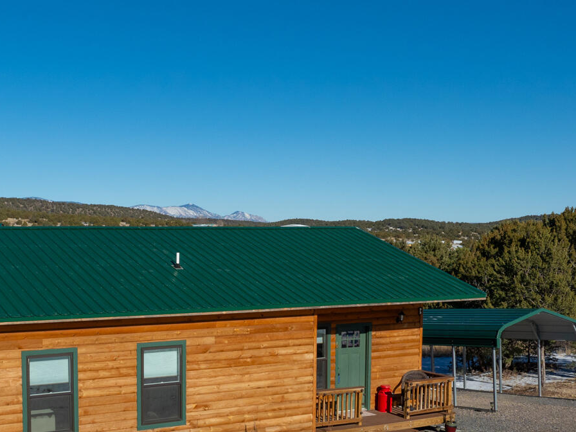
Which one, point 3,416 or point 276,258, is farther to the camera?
point 276,258

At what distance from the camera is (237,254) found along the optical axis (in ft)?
51.4

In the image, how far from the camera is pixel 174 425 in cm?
1216

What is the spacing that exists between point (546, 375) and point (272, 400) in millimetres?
15967

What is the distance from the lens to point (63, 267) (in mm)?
12842

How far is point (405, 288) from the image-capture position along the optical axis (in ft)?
52.2

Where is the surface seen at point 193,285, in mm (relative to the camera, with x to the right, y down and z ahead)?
(-1678, 1237, 13356)

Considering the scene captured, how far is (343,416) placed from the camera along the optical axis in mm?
14276

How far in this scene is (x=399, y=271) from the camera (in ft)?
55.3

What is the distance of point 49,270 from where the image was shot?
12529 mm

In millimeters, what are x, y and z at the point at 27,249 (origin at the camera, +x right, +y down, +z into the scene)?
(-4716, 598, 13350)

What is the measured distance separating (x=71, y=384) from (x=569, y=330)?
13252 mm

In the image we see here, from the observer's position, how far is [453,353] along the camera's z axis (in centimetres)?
2003

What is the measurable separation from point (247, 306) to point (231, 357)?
94cm

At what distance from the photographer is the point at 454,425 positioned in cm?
1576

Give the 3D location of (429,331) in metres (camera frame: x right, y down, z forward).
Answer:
(3.52, 2.95, 19.44)

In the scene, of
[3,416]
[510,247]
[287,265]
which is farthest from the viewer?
[510,247]

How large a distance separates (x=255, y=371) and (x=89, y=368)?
312cm

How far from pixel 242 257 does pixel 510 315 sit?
7212mm

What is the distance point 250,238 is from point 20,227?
506 centimetres

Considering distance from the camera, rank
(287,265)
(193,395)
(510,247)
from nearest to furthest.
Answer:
(193,395)
(287,265)
(510,247)
